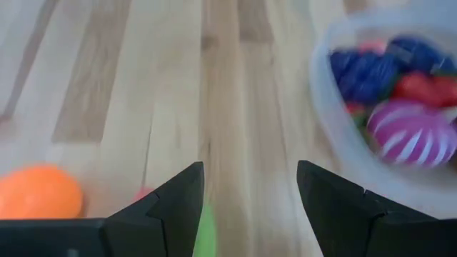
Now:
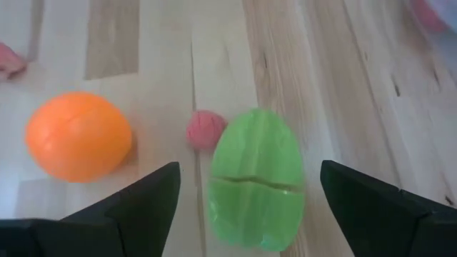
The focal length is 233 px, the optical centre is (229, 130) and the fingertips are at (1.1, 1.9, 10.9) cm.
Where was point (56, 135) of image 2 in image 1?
[12, 206]
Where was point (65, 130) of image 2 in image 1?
[21, 202]
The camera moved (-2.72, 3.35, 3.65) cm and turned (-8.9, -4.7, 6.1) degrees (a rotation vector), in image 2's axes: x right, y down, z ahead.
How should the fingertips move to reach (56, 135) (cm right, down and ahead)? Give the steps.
In image 1: (12, 206)
Lens distortion: small
Without the rotation = (12, 206) rotated by (8.9, 4.7, -6.1) degrees = (59, 183)
Parallax in y = 183 - 135 = 48 px
Pixels from centre = 183 - 130 = 53 px
Depth = (focal length · move down - pixels from centre · move ahead) / parallax = (233 · 3.35 - 53 · 3.65) / 48 = (780.55 - 193.45) / 48 = 587.1 / 48 = 12.2 cm
Right of the camera = (x - centre x) · depth / focal length = (56 - 229) · 12.2 / 233 = -9.1 cm
Down from the camera = (y - centre y) · depth / focal length = (135 - 130) · 12.2 / 233 = 0.3 cm
From the fingertips = (right, down, depth) - fingertips = (-9.1, 0.3, 12.2) - (1.1, 1.9, 10.9) = (-10.2, -1.6, 1.3) cm
Is that point where the fingertips would close? no
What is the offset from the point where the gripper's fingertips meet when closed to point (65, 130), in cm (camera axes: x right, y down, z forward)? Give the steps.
In image 1: (21, 202)
Lens distortion: small
Without the rotation = (21, 202) rotated by (8.9, 4.7, -6.1) degrees = (66, 179)
Parallax in y = 179 - 130 = 49 px
Pixels from centre = 179 - 130 = 49 px
Depth = (focal length · move down - pixels from centre · move ahead) / parallax = (233 · 3.35 - 49 · 3.65) / 49 = (780.55 - 178.85) / 49 = 601.7 / 49 = 12.3 cm
Right of the camera = (x - centre x) · depth / focal length = (65 - 229) · 12.3 / 233 = -8.7 cm
Down from the camera = (y - centre y) · depth / focal length = (130 - 130) · 12.3 / 233 = 0.0 cm
From the fingertips = (right, down, depth) - fingertips = (-8.7, 0.0, 12.3) - (1.1, 1.9, 10.9) = (-9.8, -1.9, 1.4) cm
Is that point where the fingertips would close? no
